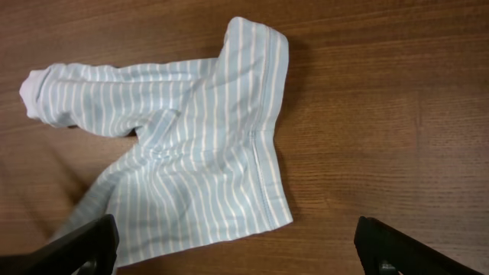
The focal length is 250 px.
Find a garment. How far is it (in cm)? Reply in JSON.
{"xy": [189, 191], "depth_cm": 24.5}
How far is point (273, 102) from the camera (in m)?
0.22
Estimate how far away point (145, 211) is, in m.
0.25
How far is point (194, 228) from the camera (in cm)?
24.4
